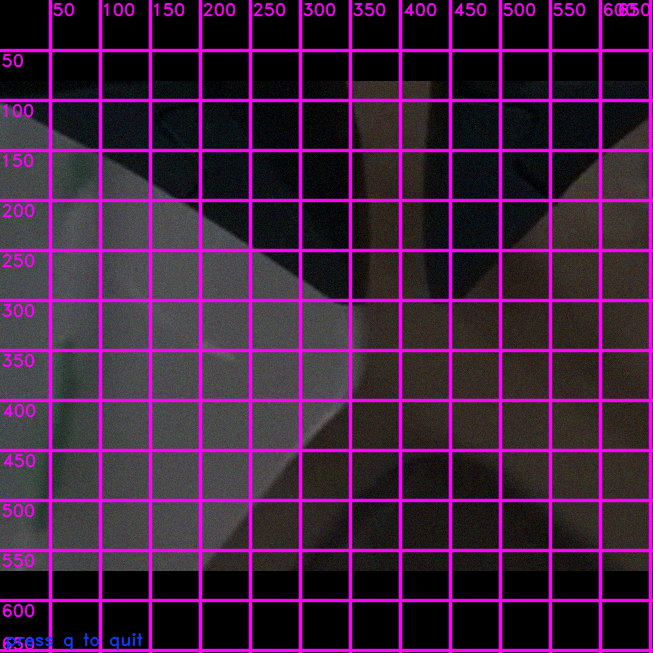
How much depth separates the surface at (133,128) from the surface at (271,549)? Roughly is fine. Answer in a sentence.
The depth gap between the surface at (133,128) and the farther surface at (271,549) is 213 mm.

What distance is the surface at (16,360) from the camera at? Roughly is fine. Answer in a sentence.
The range from the camera to the surface at (16,360) is 284 mm.

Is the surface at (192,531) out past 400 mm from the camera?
No

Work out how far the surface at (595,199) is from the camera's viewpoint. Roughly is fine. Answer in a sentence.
In camera coordinates, the surface at (595,199) has a depth of 272 mm.

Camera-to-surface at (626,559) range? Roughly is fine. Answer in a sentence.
From the look of it, the surface at (626,559) is 270 mm from the camera.

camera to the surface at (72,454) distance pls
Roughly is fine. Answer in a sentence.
In this image, the depth of the surface at (72,454) is roughly 281 mm.

